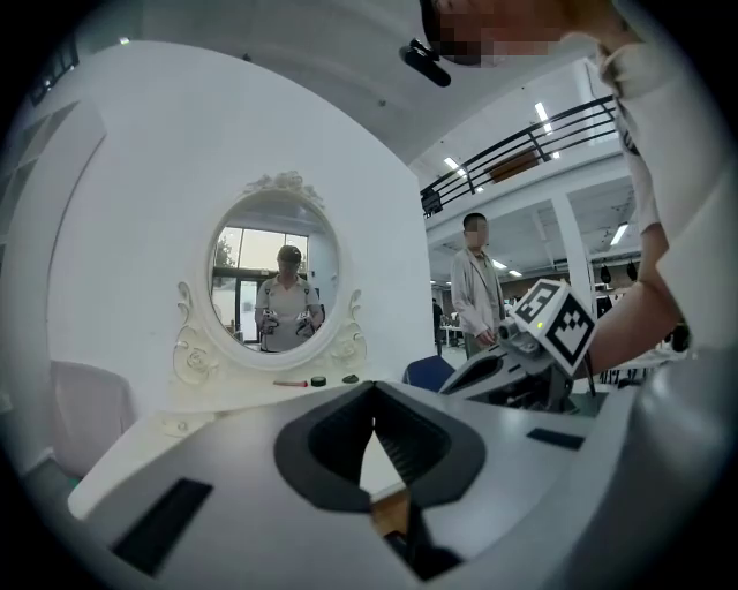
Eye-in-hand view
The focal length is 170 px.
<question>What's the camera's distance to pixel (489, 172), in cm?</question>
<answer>Estimated at 224.1 cm.</answer>
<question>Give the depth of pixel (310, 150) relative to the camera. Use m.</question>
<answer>Roughly 0.611 m.</answer>
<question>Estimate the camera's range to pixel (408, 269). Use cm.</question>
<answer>Roughly 88.9 cm from the viewpoint.</answer>
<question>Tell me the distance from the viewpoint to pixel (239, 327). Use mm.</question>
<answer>I'd say 466 mm.</answer>
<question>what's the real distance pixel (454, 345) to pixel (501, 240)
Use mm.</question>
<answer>Looks like 3978 mm.</answer>
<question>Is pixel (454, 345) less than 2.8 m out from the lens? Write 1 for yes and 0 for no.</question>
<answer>0</answer>
